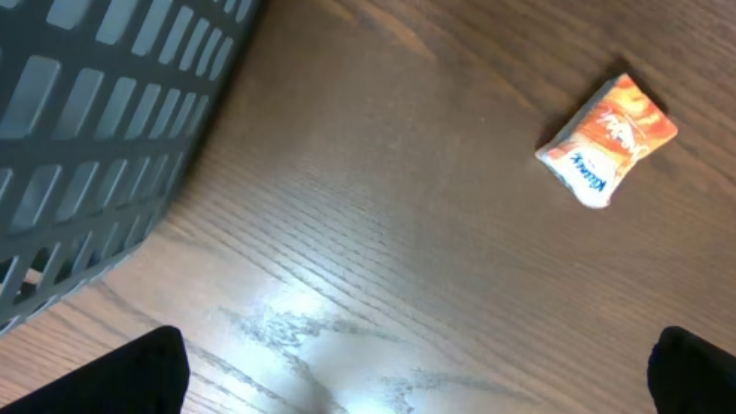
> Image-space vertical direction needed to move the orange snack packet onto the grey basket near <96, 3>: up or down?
up
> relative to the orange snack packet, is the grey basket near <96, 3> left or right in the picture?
left
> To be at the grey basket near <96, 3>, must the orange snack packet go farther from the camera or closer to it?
closer
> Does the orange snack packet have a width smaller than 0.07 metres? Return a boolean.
true
